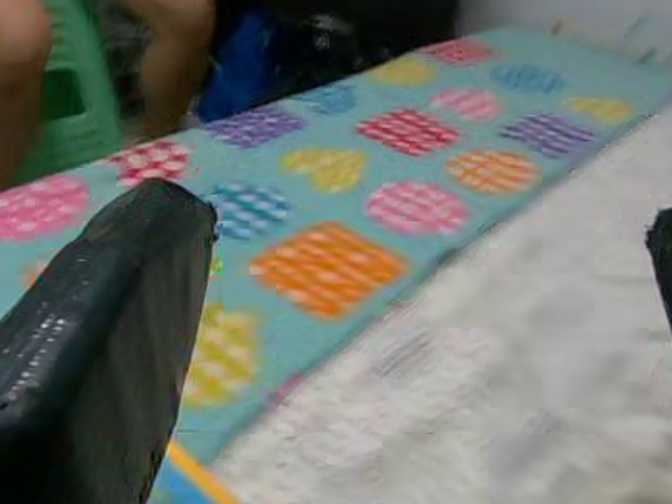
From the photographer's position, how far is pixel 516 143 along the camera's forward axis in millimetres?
987

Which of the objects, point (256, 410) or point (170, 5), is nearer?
point (256, 410)

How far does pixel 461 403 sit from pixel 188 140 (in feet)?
1.798

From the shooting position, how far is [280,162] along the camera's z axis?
0.913 metres

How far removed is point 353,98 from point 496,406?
2.075ft

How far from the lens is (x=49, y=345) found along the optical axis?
0.064m

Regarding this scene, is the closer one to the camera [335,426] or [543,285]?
[335,426]

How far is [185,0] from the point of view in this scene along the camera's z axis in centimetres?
111.3

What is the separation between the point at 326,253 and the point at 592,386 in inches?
12.00

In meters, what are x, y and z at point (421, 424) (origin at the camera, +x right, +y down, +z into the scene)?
(0.071, 0.142, 0.575)

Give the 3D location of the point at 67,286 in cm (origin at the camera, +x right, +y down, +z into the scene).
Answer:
(-2.7, 0.3, 7.0)

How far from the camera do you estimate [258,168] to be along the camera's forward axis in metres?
0.894

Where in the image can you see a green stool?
(57, 93)

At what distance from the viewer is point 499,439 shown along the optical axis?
22.35 inches

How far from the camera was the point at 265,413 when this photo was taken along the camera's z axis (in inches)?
22.88

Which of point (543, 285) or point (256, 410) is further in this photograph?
point (543, 285)

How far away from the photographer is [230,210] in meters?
0.815

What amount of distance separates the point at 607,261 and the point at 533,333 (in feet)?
0.566
